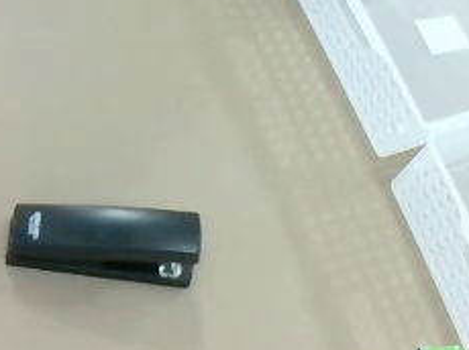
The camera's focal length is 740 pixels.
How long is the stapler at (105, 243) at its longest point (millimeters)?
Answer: Roughly 113 millimeters.
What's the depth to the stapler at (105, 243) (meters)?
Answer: Maybe 0.427 meters.
